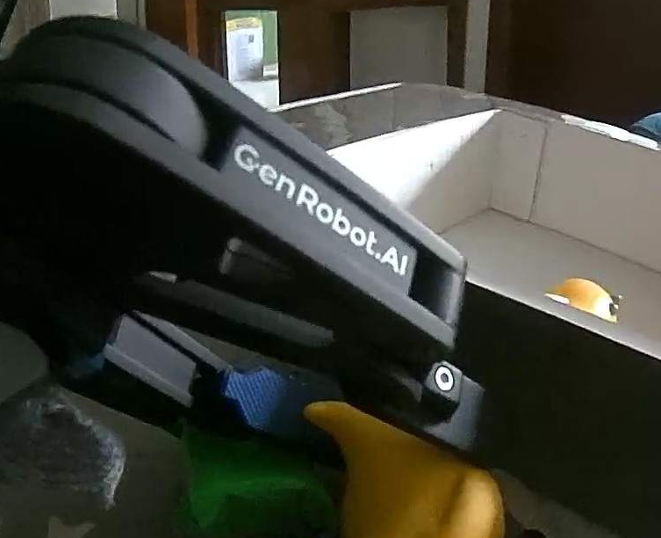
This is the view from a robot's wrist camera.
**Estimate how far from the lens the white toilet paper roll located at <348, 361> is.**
There isn't a white toilet paper roll in this view.

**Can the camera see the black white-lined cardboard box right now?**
yes

